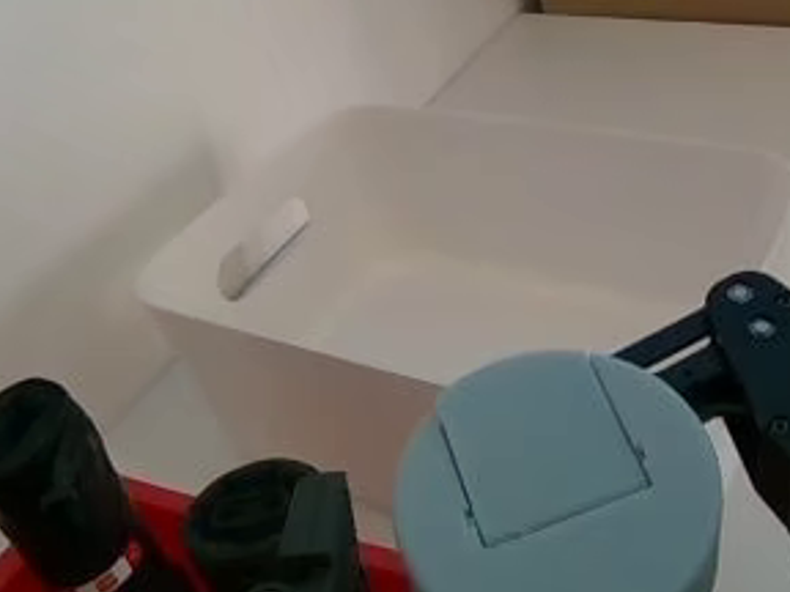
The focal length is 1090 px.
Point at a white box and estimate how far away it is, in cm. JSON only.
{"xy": [464, 242], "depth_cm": 67.0}
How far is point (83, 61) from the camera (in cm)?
58.3
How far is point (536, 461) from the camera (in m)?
0.168
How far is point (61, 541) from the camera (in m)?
0.390
